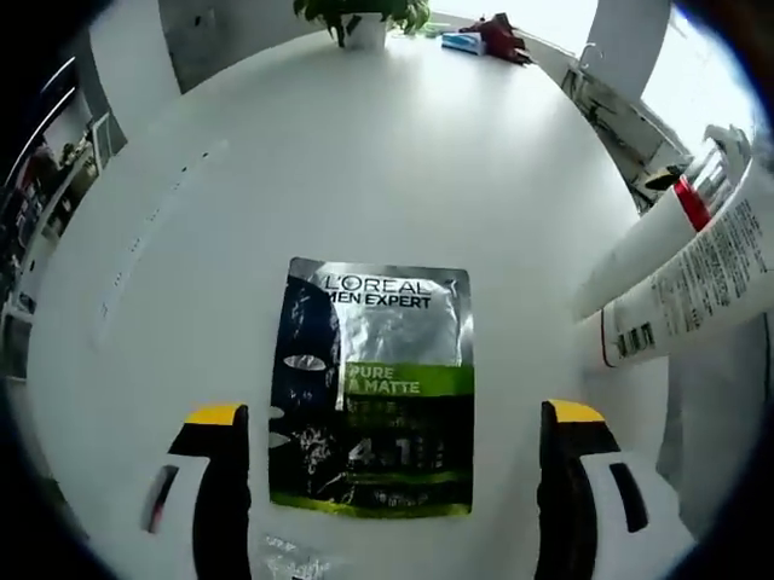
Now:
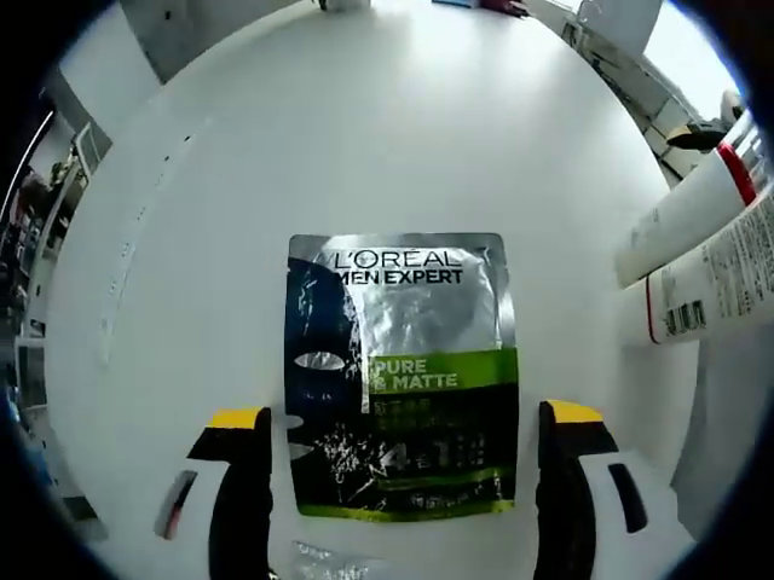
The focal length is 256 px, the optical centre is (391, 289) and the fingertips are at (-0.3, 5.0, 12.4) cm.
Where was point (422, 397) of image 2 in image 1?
[389, 400]
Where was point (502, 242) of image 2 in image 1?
[468, 276]
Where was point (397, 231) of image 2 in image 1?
[380, 262]
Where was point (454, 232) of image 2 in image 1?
[426, 267]
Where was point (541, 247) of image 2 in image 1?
[504, 283]
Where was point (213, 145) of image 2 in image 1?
[227, 165]
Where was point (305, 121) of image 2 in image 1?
[313, 156]
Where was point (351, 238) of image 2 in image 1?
[341, 265]
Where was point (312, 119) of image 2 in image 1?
[320, 155]
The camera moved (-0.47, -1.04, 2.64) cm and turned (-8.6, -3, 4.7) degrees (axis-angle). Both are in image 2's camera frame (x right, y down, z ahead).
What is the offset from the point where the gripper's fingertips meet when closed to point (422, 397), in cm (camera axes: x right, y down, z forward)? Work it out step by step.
Match in image 1: (389, 400)
Lens distortion: small
Without the rotation = (389, 400) rotated by (8.6, 3, -4.7) degrees = (409, 356)
Disparity in y = 356 - 397 = -41 px
Pixels from centre = 356 - 289 = 67 px
Depth = (focal length * move down - pixels from centre * move ahead) / disparity = (256 * (-1.04) - 67 * 2.64) / (-41) = (-266.24 - 176.88) / (-41) = -443.12 / (-41) = 10.8 cm
Right of the camera: about 1.4 cm
Down from the camera: about 4.9 cm
From the fingertips = (right, down, depth) - fingertips = (1.4, 4.9, 10.8) - (-0.3, 5.0, 12.4) = (1.7, -0.1, -1.6) cm
Is that point where the fingertips would close? yes
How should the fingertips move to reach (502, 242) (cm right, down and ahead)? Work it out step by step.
Match in image 1: (468, 276)
Lens distortion: too large to triangulate
Estimated depth: about 13.7 cm
Right of the camera: about 6.4 cm
Down from the camera: about -2.7 cm
From the fingertips = (right, down, depth) - fingertips = (6.4, -2.7, 13.7) - (-0.3, 5.0, 12.4) = (6.7, -7.7, 1.3) cm
Is that point where the fingertips would close? no
